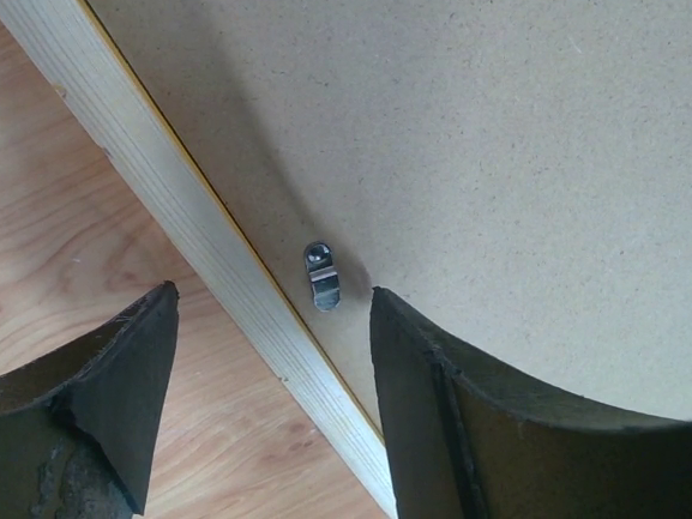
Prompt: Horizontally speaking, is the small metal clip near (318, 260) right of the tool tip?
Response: yes

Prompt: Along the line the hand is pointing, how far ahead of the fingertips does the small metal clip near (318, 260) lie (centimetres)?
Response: approx. 1.1 cm

